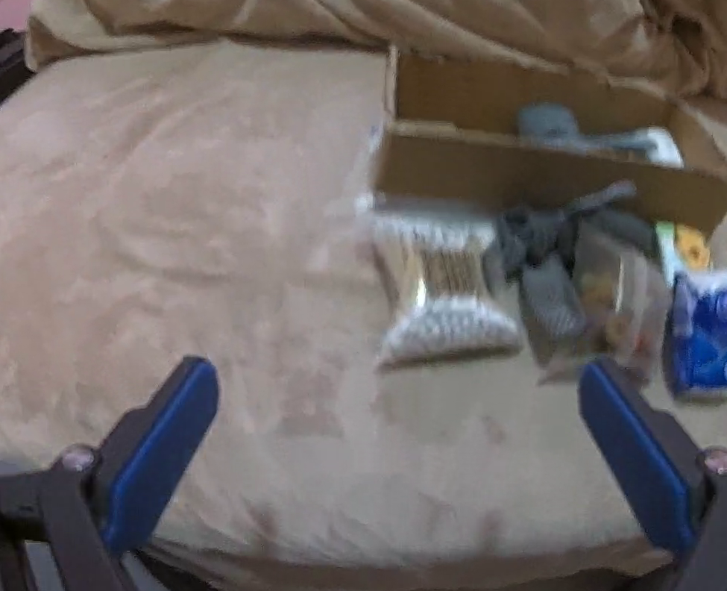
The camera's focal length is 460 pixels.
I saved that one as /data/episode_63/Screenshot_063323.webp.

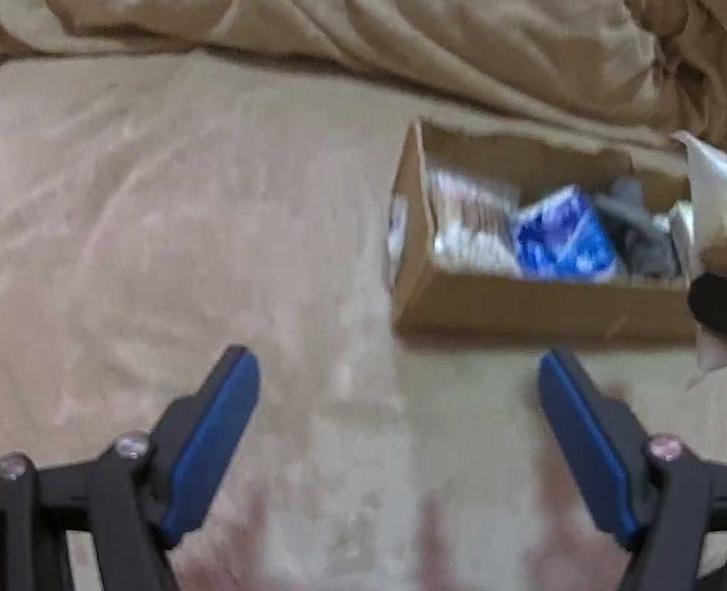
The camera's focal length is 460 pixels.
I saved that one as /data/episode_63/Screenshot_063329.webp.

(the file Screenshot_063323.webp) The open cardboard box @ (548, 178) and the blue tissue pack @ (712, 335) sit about 0.14 meters from each other.
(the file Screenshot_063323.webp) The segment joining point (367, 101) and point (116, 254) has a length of 0.26 meters.
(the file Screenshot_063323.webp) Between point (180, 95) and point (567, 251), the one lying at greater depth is point (180, 95).
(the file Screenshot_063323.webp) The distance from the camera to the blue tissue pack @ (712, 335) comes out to 0.20 meters.
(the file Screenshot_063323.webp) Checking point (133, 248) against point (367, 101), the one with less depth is point (133, 248).
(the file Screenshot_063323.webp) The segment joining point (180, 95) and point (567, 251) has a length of 0.39 meters.
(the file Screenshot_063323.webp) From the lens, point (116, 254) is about 0.27 meters away.
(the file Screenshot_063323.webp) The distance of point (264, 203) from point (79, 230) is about 0.14 meters.
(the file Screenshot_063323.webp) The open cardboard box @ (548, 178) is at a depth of 0.24 meters.
